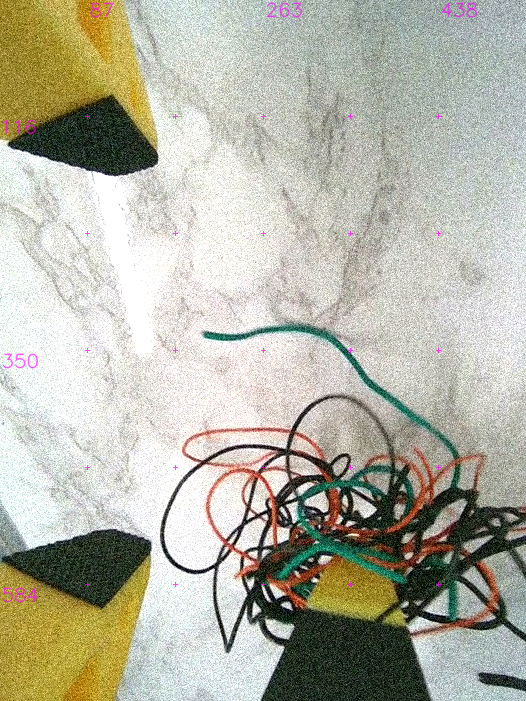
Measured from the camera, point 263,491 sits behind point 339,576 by 0.097 m.
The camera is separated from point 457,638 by 0.339 m.
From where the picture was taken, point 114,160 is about 0.090 m away.
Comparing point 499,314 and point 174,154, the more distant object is point 499,314.
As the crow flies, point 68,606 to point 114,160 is 0.085 m.
